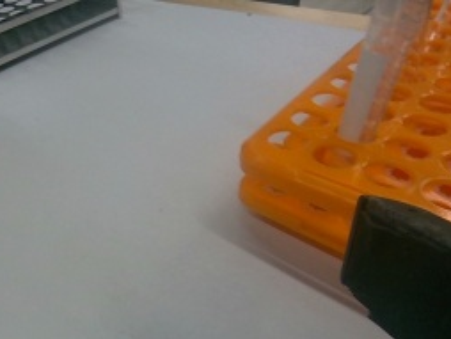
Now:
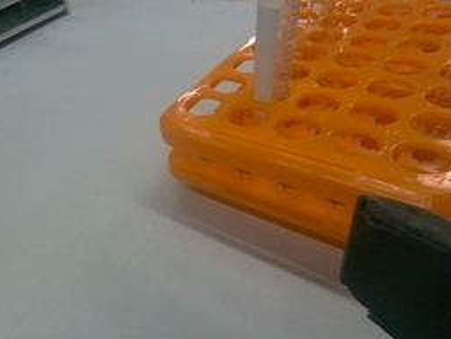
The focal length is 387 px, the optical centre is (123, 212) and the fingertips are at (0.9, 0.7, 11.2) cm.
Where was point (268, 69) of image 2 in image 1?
[360, 110]
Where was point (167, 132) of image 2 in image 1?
[245, 159]
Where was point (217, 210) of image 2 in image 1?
[284, 241]
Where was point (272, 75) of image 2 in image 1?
[364, 116]
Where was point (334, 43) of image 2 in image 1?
[421, 84]
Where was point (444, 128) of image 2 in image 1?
out of view
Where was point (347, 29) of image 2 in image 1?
[433, 70]
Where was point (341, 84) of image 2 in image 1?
[430, 129]
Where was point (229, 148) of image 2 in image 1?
[304, 182]
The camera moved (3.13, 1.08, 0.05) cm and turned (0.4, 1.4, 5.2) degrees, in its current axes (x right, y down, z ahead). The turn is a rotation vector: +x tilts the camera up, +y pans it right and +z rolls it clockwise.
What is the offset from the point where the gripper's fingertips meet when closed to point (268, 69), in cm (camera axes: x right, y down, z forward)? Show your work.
Same point in image 1: (360, 110)
Lens distortion: small
Without the rotation = (360, 110) rotated by (-0.4, -1.4, -5.2) degrees = (337, 94)
Shift in x = 337 − 268 = 69 px
Pixels from centre = 337 − 123 = 214 px
Depth = (focal length × move right − pixels from centre × move ahead) / shift = (387 × 3.13 − 214 × 0.05) / 69 = (1211.31 − 10.7) / 69 = 1200.61 / 69 = 17.4 cm
Right of the camera = (x − centre x) × depth / focal length = (268 − 123) × 17.4 / 387 = 6.5 cm
Down from the camera = (y − centre y) × depth / focal length = (69 − 212) × 17.4 / 387 = -6.4 cm
Offset = (right, down, depth) − fingertips = (6.5, -6.4, 17.4) − (0.9, 0.7, 11.2) = (5.6, -7.1, 6.2) cm
Would the fingertips close on that exact spot? no
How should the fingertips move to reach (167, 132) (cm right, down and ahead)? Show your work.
Same point in image 1: (245, 159)
Lens distortion: small
Without the rotation = (245, 159) rotated by (-0.4, -1.4, -5.2) degrees = (229, 152)
Shift in x = 229 − 167 = 62 px
Pixels from centre = 229 − 123 = 106 px
Depth = (focal length × move right − pixels from centre × move ahead) / shift = (387 × 3.13 − 106 × 0.05) / 62 = (1211.31 − 5.3) / 62 = 1206.01 / 62 = 19.5 cm
Right of the camera = (x − centre x) × depth / focal length = (167 − 123) × 19.5 / 387 = 2.2 cm
Down from the camera = (y − centre y) × depth / focal length = (132 − 212) × 19.5 / 387 = -4.0 cm
Offset = (right, down, depth) − fingertips = (2.2, -4.0, 19.5) − (0.9, 0.7, 11.2) = (1.3, -4.7, 8.3) cm
Would the fingertips close on that exact spot? no
